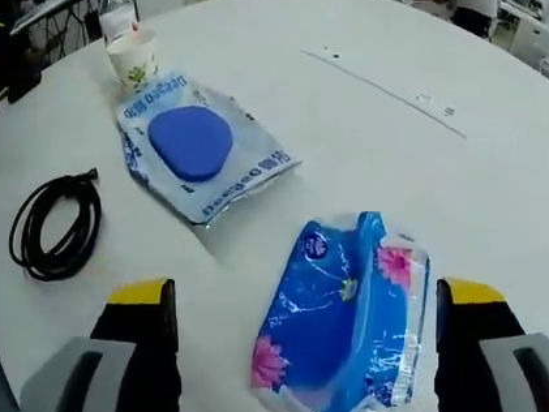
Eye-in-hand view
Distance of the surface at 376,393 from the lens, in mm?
130 millimeters

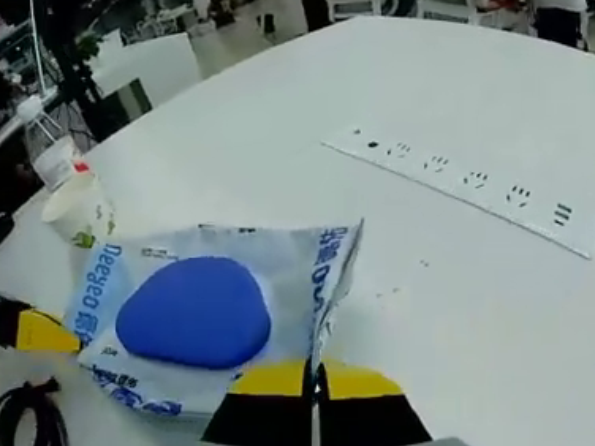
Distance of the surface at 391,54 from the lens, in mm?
552 millimeters

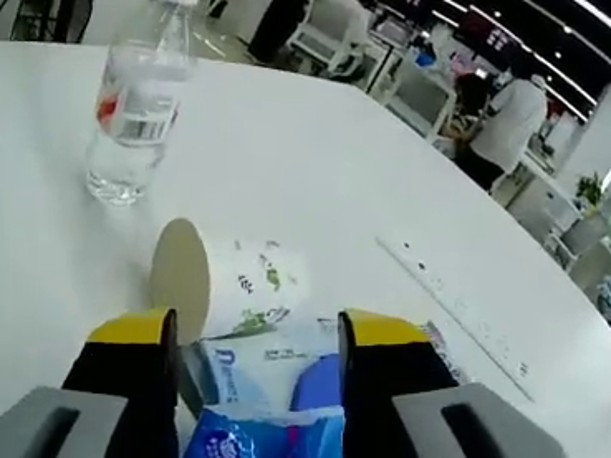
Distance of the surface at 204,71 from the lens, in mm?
522 millimeters

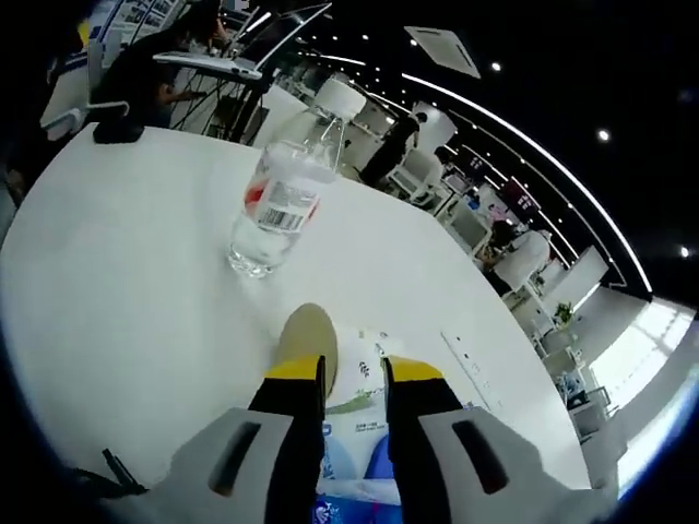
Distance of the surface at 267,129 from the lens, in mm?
1537 millimeters

